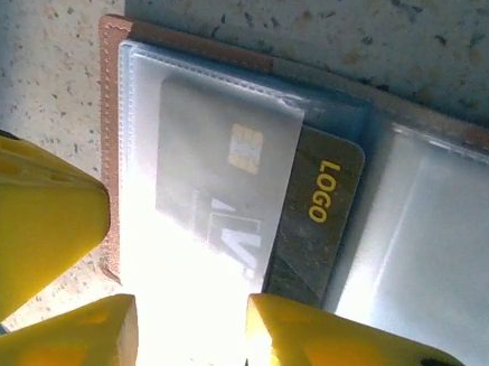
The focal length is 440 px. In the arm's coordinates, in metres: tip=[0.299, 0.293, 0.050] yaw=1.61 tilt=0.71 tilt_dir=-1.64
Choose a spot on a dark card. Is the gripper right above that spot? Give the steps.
Dark card: at (318, 216)
Going straight down, the gripper lands at: (259, 258)
Error right in the picture ≈ 0.014 m
Error up in the picture ≈ 0.017 m
Picture right, in the arm's axes = (cos(yaw), sin(yaw)) = (cos(1.61), sin(1.61)) = (-0.039, 0.999)
Picture up, in the arm's axes = (-sin(yaw), cos(yaw)) = (-0.999, -0.039)
Move = error right * picture right + error up * picture up = 0.014 * (-0.039, 0.999) + 0.017 * (-0.999, -0.039) = (-0.018, 0.013) m
Goal = tip + move = (0.299, 0.293) + (-0.018, 0.013) = (0.281, 0.306) m
Distance to move = sqrt((-0.018)^2 + 0.013^2) = 0.022 m
Lined up (within 0.02 m)? 0.022 >= 0.02, so no
